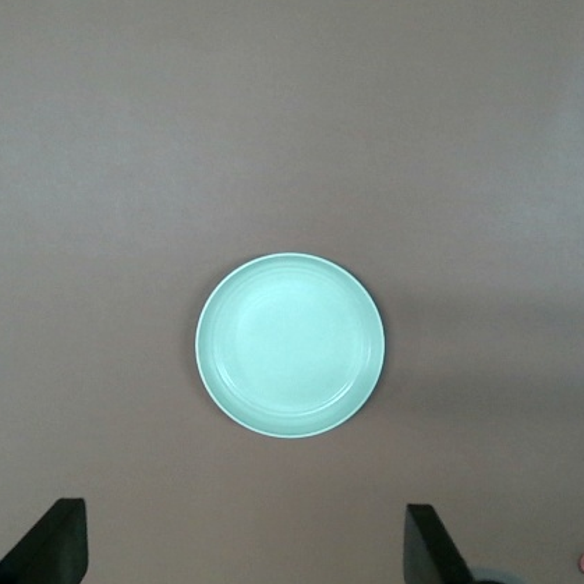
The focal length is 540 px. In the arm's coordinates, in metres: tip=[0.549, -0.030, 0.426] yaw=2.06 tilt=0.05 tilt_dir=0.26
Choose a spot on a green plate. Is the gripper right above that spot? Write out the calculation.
Green plate: at (292, 343)
Going straight down, the gripper lands at: (277, 329)
Gap right in the image ≈ 0.017 m
Gap up in the image ≈ -0.016 m
Image right, in the arm's axes = (cos(yaw), sin(yaw)) = (cos(2.06), sin(2.06)) = (-0.470, 0.883)
Image up, in the arm's axes = (-sin(yaw), cos(yaw)) = (-0.883, -0.470)
Move = gap right * image right + gap up * image up = 0.017 * (-0.470, 0.883) + (-0.016) * (-0.883, -0.470) = (0.006, 0.023) m
Target = tip + move = (0.549, -0.030) + (0.006, 0.023) = (0.555, -0.007) m
Distance to move = sqrt(0.006^2 + 0.023^2) = 0.024 m
Lined up (within 0.02 m)? 0.024 >= 0.02, so no
